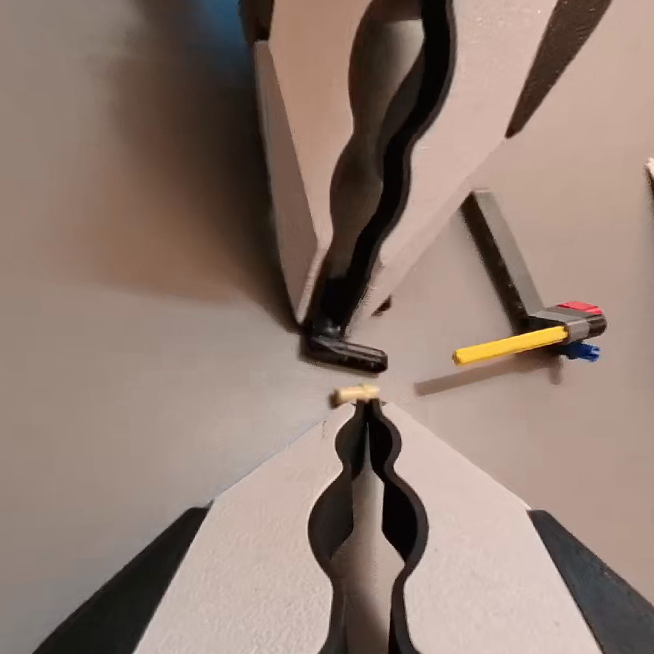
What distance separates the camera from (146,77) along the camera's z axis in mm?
192

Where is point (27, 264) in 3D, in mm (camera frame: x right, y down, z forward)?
(-74, -12, 153)

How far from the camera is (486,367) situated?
177mm

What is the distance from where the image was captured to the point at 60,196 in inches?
6.49

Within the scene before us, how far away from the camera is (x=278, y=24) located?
137 millimetres

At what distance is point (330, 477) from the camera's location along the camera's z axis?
0.099 m

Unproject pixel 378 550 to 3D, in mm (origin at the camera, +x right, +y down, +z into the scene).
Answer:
(14, 61, 139)

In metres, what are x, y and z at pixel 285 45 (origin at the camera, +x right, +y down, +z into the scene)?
(-0.007, -0.057, 0.138)

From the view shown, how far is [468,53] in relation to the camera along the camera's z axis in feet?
0.471

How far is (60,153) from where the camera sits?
17.1 centimetres

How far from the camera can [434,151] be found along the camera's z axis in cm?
14.7

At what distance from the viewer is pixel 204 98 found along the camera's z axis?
195 mm
